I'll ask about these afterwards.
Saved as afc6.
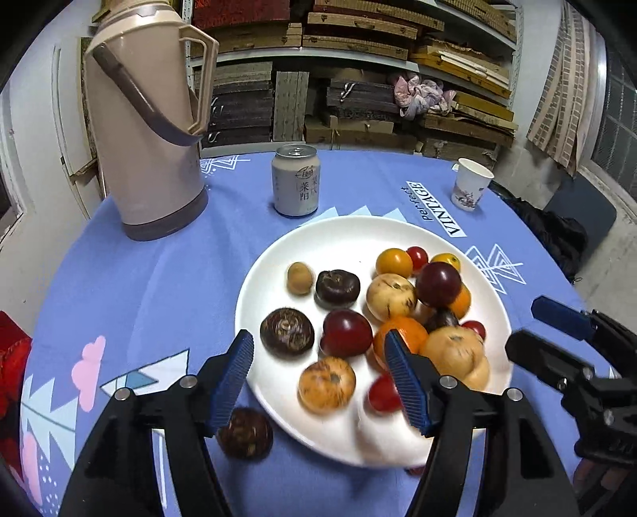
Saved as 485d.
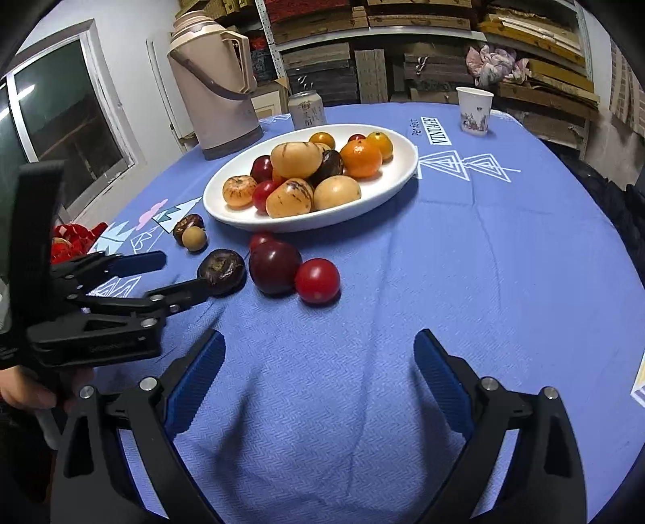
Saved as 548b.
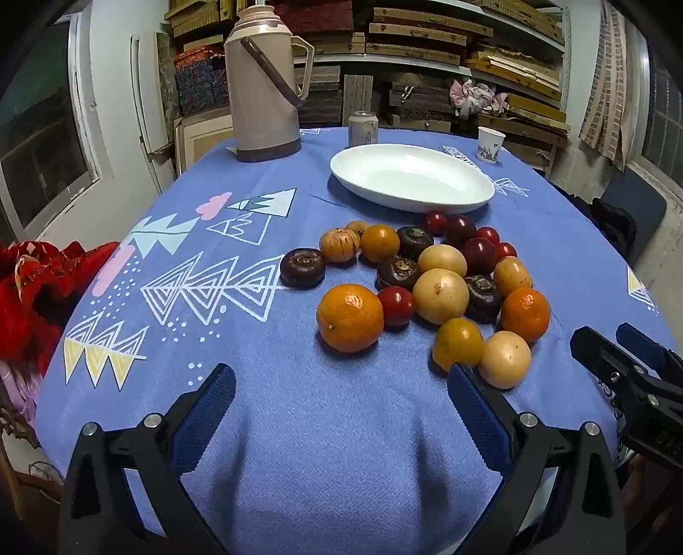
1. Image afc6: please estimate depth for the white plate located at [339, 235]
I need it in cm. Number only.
27.5
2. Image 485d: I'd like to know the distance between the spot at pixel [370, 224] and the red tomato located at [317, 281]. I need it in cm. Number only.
9.1
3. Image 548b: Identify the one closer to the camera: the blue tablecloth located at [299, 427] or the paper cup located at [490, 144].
blue tablecloth
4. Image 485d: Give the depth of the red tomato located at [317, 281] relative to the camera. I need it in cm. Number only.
15.9
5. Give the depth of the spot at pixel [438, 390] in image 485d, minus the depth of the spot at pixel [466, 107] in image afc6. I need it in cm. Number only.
-85.9
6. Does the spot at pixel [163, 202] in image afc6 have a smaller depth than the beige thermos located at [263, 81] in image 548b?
Yep.
